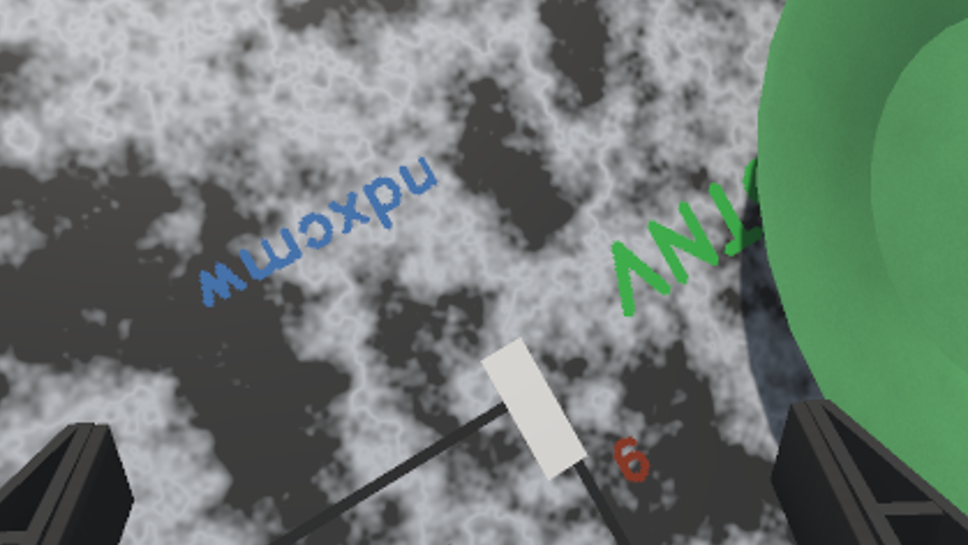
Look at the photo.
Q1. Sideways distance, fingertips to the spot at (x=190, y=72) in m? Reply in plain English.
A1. 0.045 metres to the left, roughly.

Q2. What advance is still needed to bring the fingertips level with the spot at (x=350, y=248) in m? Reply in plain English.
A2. I'd say 0.046 metres.

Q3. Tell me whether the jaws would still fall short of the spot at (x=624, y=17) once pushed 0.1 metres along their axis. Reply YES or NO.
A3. NO

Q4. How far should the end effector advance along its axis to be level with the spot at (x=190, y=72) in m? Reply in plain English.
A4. That'd be 0.063 metres.

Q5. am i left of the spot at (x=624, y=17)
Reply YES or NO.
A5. YES

